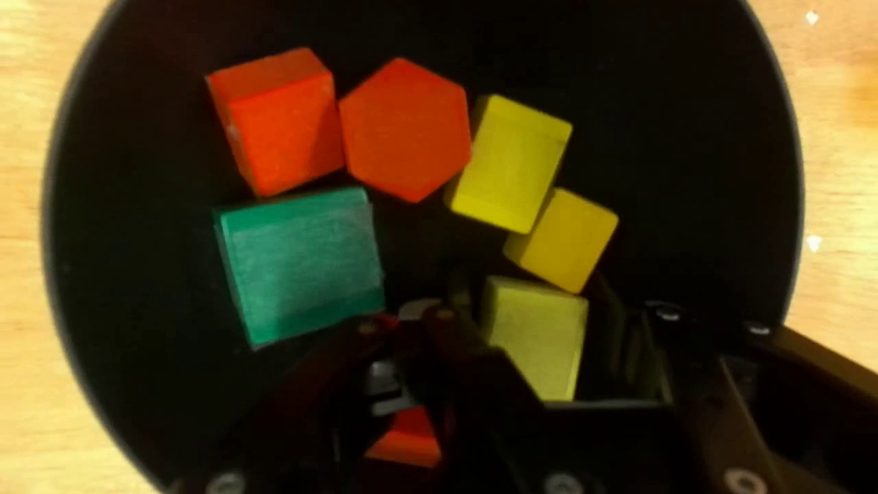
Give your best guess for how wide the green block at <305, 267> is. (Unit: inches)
1.6 inches
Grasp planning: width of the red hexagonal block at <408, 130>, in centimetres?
3.7 centimetres
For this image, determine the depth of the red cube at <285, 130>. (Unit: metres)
0.127 metres
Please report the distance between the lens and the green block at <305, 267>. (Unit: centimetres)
13.9 centimetres
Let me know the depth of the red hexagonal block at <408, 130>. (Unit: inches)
5.2 inches
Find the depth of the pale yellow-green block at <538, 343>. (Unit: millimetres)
157 millimetres
